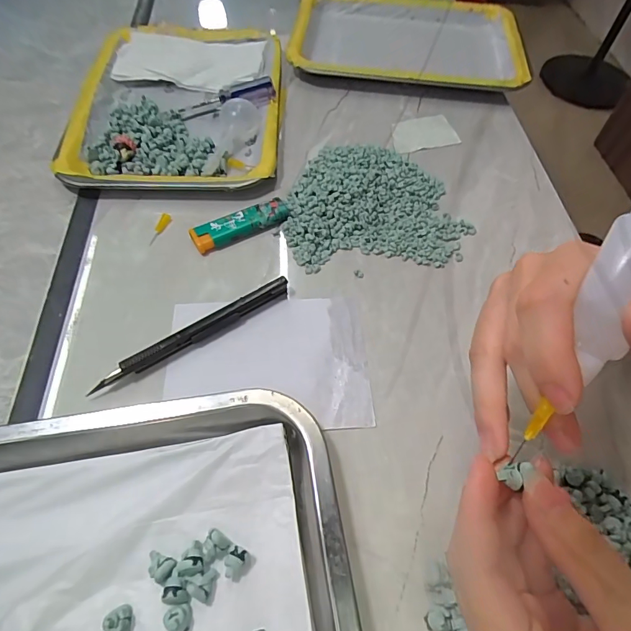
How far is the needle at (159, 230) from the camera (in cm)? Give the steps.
Opposite edges: (170, 215), (150, 243)
Real size ≈ 2.8 cm
Size in pixels = √((170 − 150)² + (243 − 215)²) = 34 px
Focal length ≈ 430 px
Depth = focal length × real size / size in pixels = 430 × 2.8 / 34 = 35.4 cm
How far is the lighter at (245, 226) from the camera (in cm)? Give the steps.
Opposite edges: (193, 243), (287, 207)
Real size ≈ 8.2 cm
Size in pixels = √((287 − 193)² + (243 − 207)²) = 101 px
Depth = focal length × real size / size in pixels = 430 × 8.2 / 101 = 34.9 cm
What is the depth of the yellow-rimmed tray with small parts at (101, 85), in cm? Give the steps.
Opposite edges: (73, 108), (285, 108)
Real size ≈ 20.8 cm
Size in pixels = 285 − 73 = 212 px
Depth = focal length × real size / size in pixels = 430 × 20.8 / 212 = 42.2 cm
